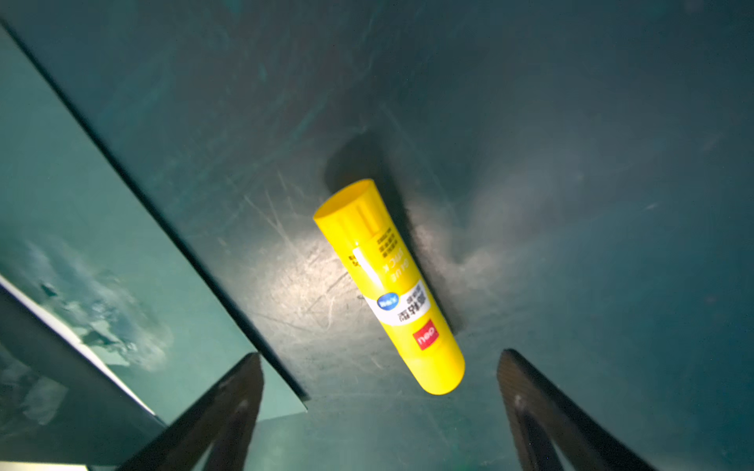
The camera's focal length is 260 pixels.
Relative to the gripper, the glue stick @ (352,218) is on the left.
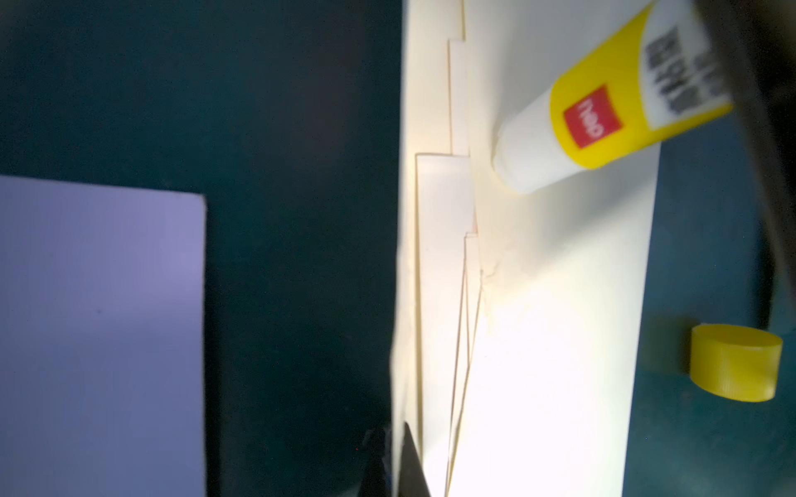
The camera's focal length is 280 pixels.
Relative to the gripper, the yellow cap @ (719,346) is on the right.
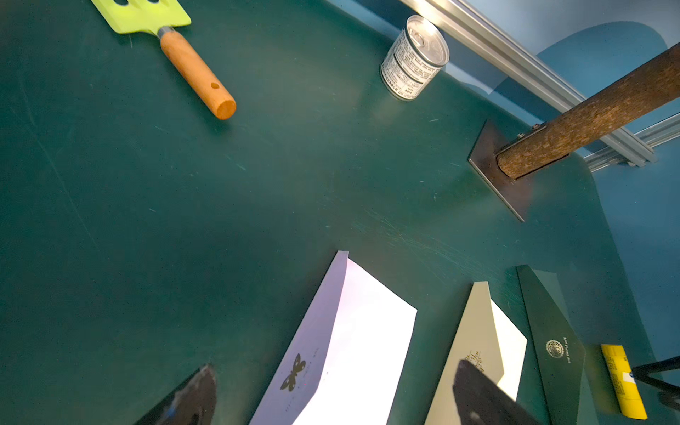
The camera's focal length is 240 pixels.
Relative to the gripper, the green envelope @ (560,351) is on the right.
